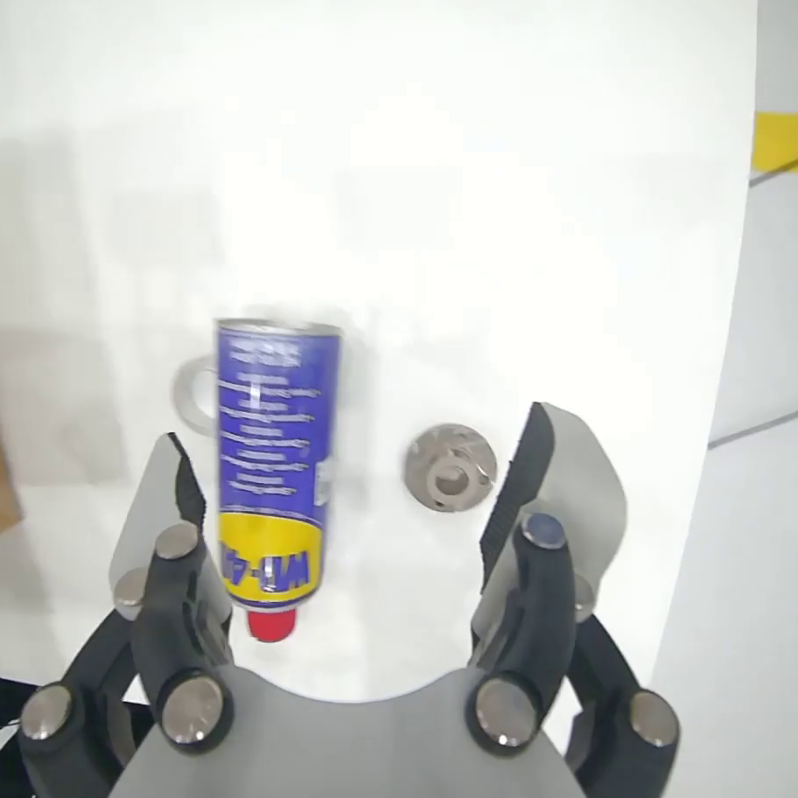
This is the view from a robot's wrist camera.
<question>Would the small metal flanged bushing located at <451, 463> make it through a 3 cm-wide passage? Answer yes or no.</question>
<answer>no</answer>
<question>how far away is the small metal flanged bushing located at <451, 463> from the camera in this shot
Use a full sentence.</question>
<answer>The estimated depth of the small metal flanged bushing located at <451, 463> from the camera is 24.6 cm.</answer>
